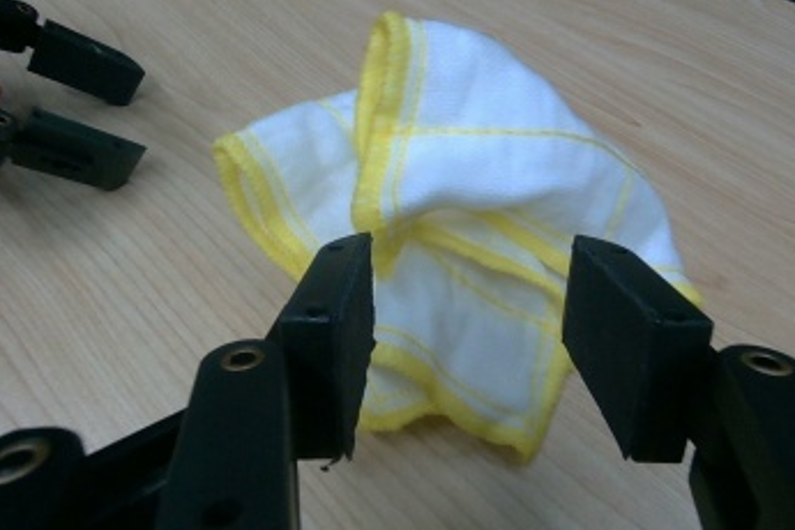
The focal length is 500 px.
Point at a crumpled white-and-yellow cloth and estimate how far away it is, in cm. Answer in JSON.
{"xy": [475, 229], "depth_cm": 15.6}
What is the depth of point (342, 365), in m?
0.074
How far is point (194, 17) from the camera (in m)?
0.289
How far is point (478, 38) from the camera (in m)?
0.154
